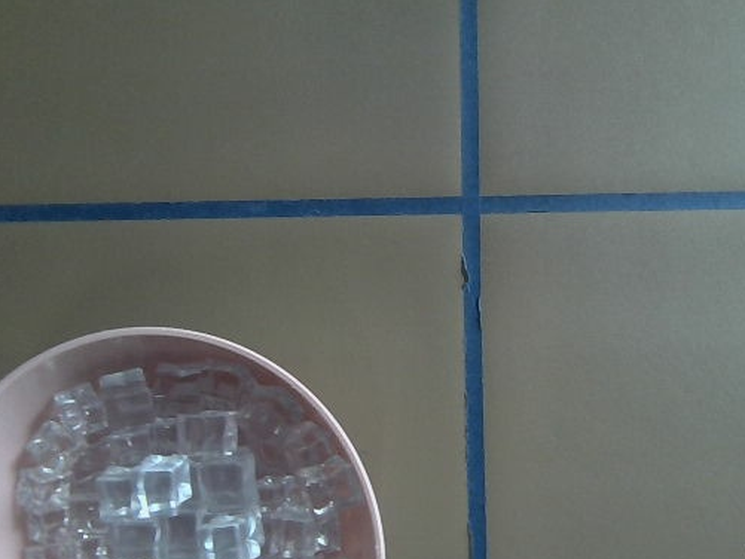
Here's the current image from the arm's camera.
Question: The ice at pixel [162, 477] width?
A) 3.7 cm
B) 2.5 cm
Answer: B) 2.5 cm

